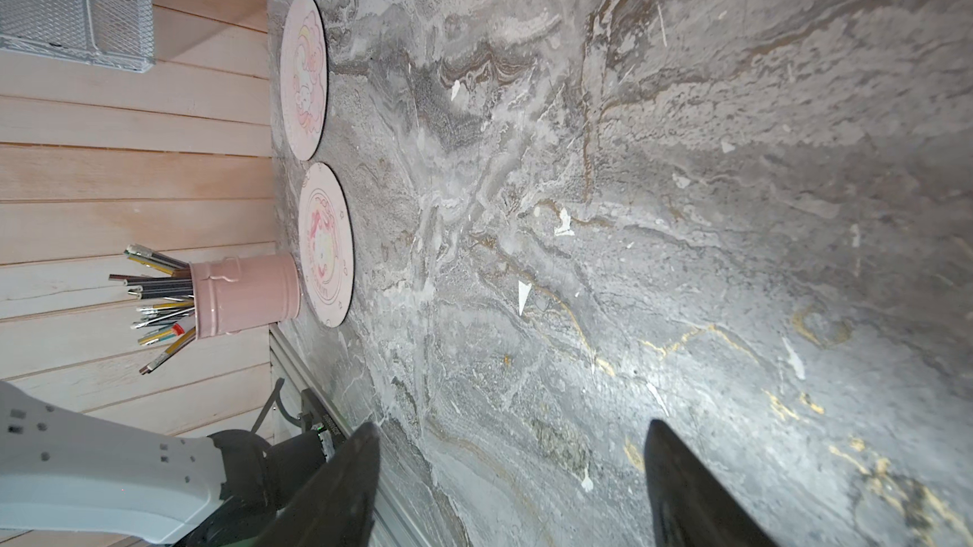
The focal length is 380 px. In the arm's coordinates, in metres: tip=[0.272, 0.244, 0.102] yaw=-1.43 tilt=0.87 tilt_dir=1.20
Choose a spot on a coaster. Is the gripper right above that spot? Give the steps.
Coaster: pixel (324, 212)
Going straight down, the gripper lands at: (676, 347)
Gap right in the picture ≈ -0.416 m
Gap up in the picture ≈ 0.040 m
Picture right, in the arm's axes = (cos(yaw), sin(yaw)) = (cos(-1.43), sin(-1.43)) = (0.140, -0.990)
Picture up, in the arm's axes = (-sin(yaw), cos(yaw)) = (0.990, 0.140)
Move = gap right · picture right + gap up · picture up = -0.416 · (0.140, -0.990) + 0.040 · (0.990, 0.140) = (-0.019, 0.417) m
New position = tip + move = (0.272, 0.244) + (-0.019, 0.417) = (0.253, 0.661) m
Distance to move = √((-0.019)² + 0.417²) = 0.417 m
Lined up (within 0.02 m)? 0.417 ≥ 0.02, so no
